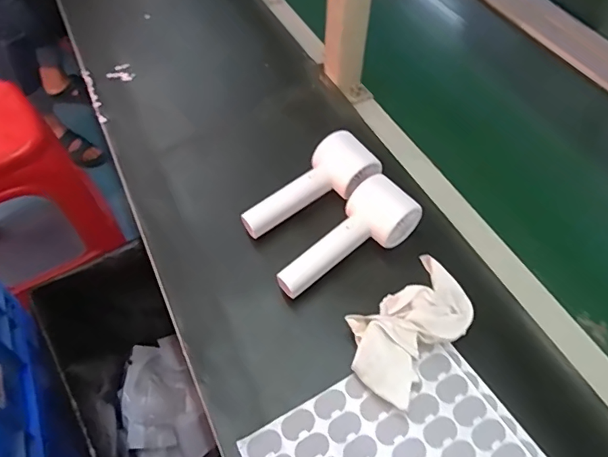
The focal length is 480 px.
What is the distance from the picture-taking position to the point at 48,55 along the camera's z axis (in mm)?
1679

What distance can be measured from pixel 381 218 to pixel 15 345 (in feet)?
2.300

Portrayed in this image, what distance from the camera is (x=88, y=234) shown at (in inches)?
48.57

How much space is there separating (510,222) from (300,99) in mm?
380

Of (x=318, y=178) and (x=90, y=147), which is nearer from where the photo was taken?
(x=318, y=178)

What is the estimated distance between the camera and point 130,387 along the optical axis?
3.402 ft

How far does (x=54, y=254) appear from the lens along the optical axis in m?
1.686

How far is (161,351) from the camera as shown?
1097 millimetres

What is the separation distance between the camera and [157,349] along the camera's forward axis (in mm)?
1092

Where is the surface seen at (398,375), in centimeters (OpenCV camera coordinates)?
(8.0, 12.4, 40.7)

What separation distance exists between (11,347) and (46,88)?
1.249 m

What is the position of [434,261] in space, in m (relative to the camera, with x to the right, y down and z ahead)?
(0.130, 0.033, 0.480)

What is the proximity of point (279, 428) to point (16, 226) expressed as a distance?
1.552 m

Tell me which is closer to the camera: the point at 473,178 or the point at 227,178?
the point at 227,178

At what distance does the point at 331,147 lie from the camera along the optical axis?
52.7 cm

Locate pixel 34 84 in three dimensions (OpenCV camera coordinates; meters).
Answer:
(-0.937, -0.499, 1.673)

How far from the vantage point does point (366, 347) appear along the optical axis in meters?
0.416

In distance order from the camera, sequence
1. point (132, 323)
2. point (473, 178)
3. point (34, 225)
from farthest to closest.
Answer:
point (34, 225) > point (132, 323) > point (473, 178)

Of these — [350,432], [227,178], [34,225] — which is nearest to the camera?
[350,432]

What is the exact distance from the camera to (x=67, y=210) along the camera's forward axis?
1158mm

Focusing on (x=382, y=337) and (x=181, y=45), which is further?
(x=181, y=45)

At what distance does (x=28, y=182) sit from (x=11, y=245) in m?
0.702

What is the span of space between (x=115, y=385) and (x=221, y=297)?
57.2 centimetres
